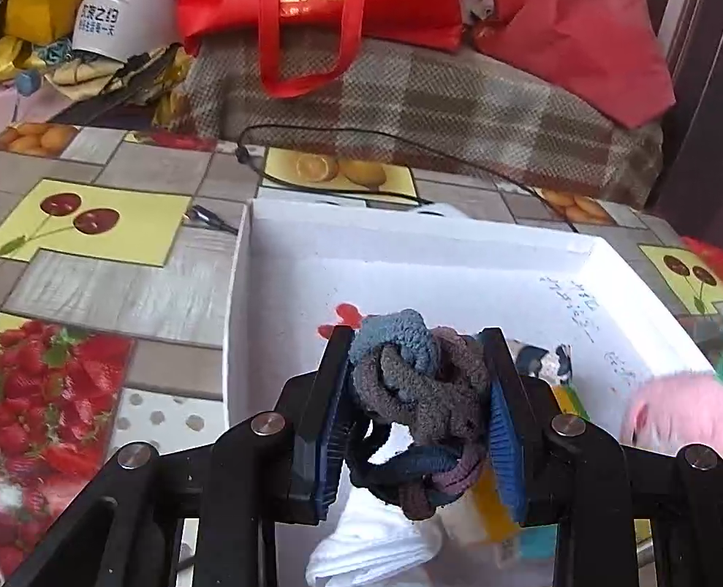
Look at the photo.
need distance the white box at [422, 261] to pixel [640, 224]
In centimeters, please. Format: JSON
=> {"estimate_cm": 35.5}
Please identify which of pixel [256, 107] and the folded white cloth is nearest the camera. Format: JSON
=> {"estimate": "folded white cloth"}
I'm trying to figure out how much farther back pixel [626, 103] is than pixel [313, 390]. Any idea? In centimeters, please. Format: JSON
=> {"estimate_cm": 40.7}
